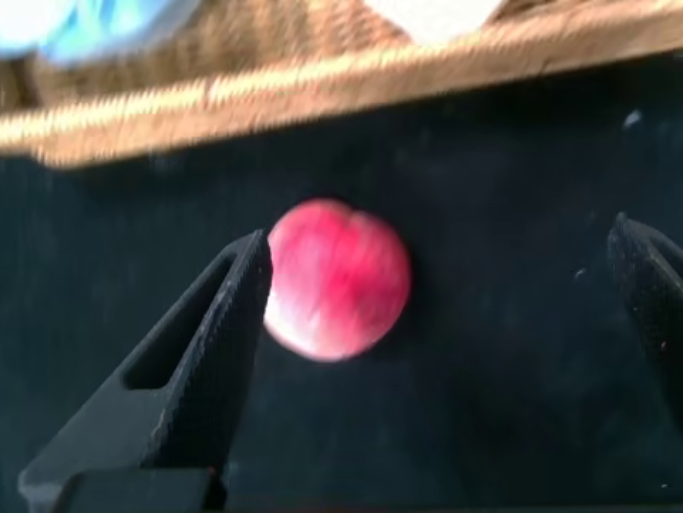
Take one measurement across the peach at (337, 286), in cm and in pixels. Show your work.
Actual span ≈ 6.7 cm
Opposite edges: (335, 361), (341, 203)
Apparent span = √((341 − 335)² + (361 − 203)²) = 158 px
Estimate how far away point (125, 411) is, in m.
0.071
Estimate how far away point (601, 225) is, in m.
0.236
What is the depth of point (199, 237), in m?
0.244
